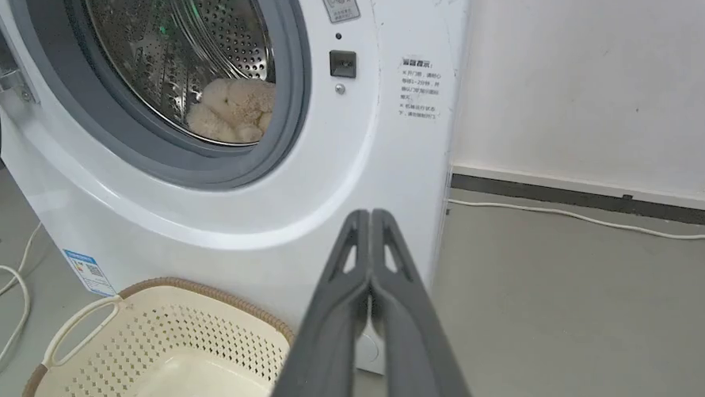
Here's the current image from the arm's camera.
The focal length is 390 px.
The distance between the camera and point column 123, row 44 comes out to 51.9 centimeters.
The picture puts point column 157, row 322 at a depth of 59.7 centimeters.
Depth-wise, of point column 264, row 79 and point column 543, row 131, the nearer is point column 264, row 79.
As for point column 594, row 188 and point column 17, row 367, the farther away is point column 594, row 188.
Judging by eye, point column 536, row 186 is 88.8 centimeters from the camera.
The straight-line distance between point column 594, row 188 and point column 123, row 44 is 92.6 centimeters.
Between point column 17, row 367 and point column 543, row 131, the distance is 108.4 centimeters.
